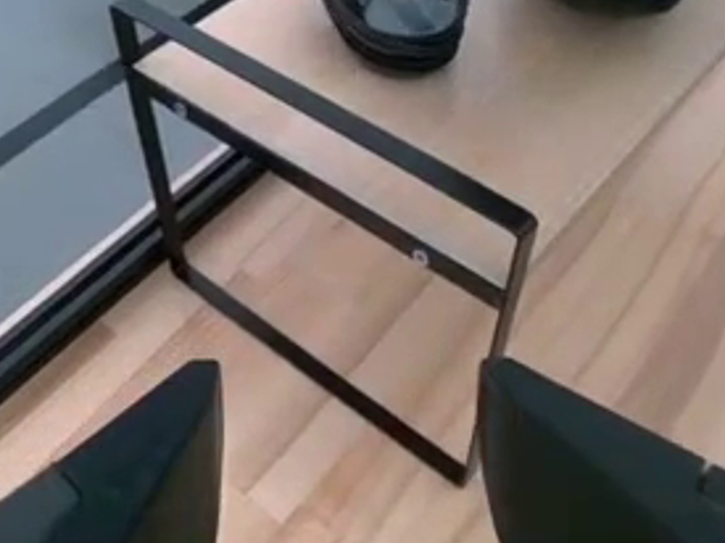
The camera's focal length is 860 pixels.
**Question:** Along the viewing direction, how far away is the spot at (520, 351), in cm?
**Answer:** 46.5 cm

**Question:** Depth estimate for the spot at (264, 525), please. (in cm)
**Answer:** 39.8 cm

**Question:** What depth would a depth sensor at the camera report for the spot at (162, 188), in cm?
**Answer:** 44.1 cm

